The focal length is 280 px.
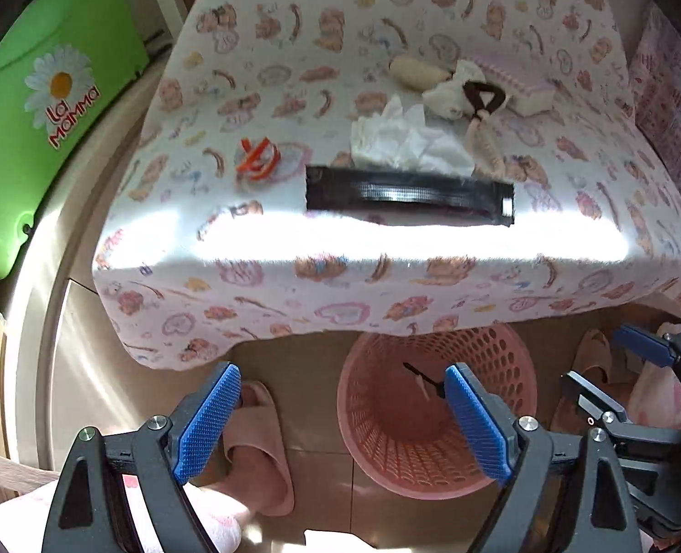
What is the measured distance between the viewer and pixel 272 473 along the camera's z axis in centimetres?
38.0

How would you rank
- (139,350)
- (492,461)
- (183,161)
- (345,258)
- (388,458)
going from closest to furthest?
1. (492,461)
2. (345,258)
3. (183,161)
4. (139,350)
5. (388,458)

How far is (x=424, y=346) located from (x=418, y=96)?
393 mm

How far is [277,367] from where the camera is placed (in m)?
0.512

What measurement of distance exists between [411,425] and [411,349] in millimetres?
143

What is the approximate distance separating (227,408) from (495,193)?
0.150 m

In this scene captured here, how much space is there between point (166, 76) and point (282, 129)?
0.519ft

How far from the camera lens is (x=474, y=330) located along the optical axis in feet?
1.138

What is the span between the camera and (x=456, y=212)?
12.0 cm

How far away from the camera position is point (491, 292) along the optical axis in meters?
0.139

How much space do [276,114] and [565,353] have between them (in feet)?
2.208

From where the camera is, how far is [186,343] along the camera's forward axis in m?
0.249

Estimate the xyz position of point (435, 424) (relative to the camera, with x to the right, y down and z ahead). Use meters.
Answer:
(0.174, 0.270, 0.442)

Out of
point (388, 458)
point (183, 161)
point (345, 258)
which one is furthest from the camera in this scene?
point (388, 458)

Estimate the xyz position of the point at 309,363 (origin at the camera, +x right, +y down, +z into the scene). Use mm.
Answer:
(-59, 163, 510)

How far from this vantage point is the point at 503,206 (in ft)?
0.380

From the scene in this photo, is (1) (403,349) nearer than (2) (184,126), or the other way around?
(2) (184,126)

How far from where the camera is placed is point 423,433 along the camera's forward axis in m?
0.438

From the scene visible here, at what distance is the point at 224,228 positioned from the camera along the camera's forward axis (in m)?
0.133

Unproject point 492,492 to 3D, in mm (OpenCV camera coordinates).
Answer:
(300, 421, 366)

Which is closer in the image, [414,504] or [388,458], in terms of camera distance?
[388,458]

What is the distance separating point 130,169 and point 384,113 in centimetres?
20.9
